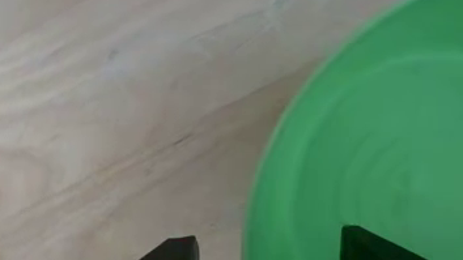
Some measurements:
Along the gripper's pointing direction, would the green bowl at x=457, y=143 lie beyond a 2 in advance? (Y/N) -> N.
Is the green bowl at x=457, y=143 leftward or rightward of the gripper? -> Right.
